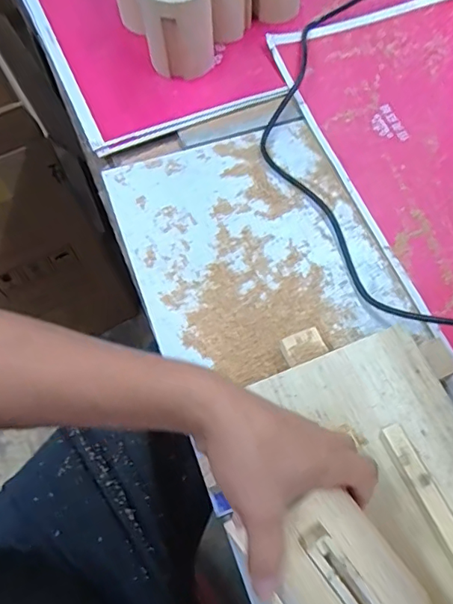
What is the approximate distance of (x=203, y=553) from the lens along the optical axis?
3.289 ft

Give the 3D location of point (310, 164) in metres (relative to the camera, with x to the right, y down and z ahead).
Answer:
(0.101, -0.161, 0.610)

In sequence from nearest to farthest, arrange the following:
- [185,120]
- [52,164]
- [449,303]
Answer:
[449,303] < [185,120] < [52,164]

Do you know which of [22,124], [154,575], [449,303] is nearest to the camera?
[154,575]

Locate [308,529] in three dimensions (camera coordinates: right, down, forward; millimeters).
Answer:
(52, 143, 310)

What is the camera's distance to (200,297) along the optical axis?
53.1cm

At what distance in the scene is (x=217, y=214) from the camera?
0.579m

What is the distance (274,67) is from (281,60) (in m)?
0.013

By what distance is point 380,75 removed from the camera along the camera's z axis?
669mm

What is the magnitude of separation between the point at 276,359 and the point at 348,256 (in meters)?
0.148

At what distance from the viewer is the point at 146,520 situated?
1.615 feet

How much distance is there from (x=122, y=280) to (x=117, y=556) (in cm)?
70.1

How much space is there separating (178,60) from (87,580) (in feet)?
1.898

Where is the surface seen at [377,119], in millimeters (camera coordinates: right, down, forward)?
(189, -225, 634)

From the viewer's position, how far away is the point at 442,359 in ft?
1.504

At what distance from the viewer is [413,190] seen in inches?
23.01

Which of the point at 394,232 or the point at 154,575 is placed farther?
the point at 394,232

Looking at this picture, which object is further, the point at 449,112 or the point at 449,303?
the point at 449,112

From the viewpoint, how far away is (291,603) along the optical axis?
31.1 cm

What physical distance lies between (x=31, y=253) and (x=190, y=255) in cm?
53.7

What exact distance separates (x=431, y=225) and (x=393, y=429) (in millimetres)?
256

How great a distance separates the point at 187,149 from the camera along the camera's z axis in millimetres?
629

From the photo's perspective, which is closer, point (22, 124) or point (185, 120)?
point (185, 120)
